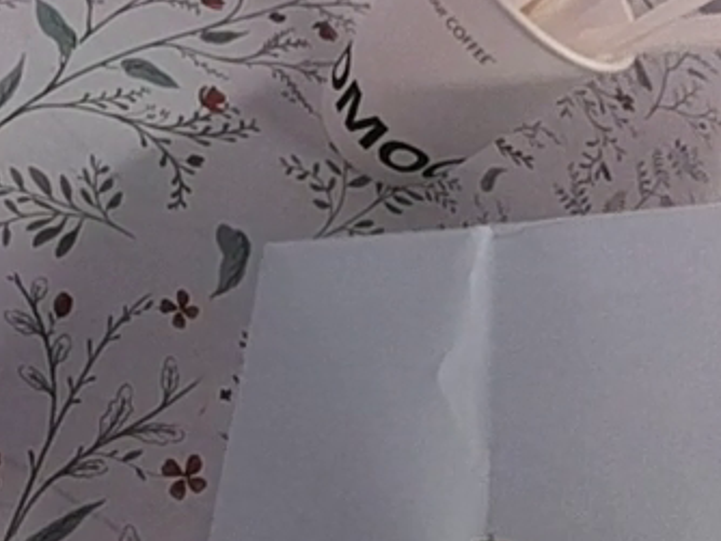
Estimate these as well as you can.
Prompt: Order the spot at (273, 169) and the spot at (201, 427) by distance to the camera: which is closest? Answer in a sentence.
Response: In this photo, of the spot at (273, 169) and the spot at (201, 427), the one closer to the camera is the spot at (201, 427).

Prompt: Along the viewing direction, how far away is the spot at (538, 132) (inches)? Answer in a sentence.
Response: From the lens, the spot at (538, 132) is about 15.0 inches away.

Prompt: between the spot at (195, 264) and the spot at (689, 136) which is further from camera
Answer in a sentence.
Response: Comparing how far the spot at (195, 264) and the spot at (689, 136) are from the camera, the farther is the spot at (689, 136).

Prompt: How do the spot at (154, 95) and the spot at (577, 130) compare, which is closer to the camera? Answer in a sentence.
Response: Of the two, the spot at (154, 95) and the spot at (577, 130), the one nearest the camera is the spot at (154, 95).

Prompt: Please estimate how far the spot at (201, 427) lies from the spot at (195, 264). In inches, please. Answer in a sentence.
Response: From the spot at (201, 427) to the spot at (195, 264) it is 2.2 inches.

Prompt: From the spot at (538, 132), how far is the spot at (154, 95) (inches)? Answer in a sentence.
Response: Measured point to point, the spot at (538, 132) and the spot at (154, 95) are 8.3 inches apart.

